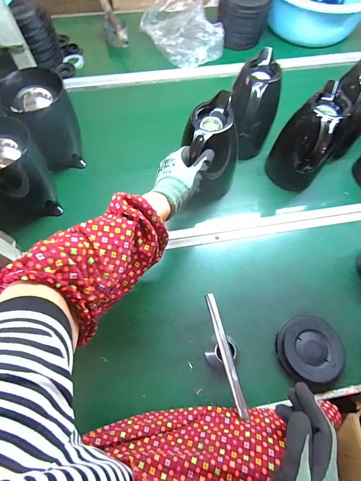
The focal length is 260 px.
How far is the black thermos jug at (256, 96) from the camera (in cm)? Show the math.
Endpoints: (265, 47), (242, 160)
Actual size: about 26.7 cm
Apparent size = sqrt((265 - 242)^2 + (160 - 47)^2) = 115 px
Depth = focal length * actual size / apparent size = 260 * 26.7 / 115 = 60.4 cm
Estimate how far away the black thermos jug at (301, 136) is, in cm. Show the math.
Endpoints: (338, 81), (270, 179)
Actual size: about 26.6 cm
Apparent size = sqrt((338 - 270)^2 + (179 - 81)^2) = 119 px
Depth = focal length * actual size / apparent size = 260 * 26.6 / 119 = 58.1 cm
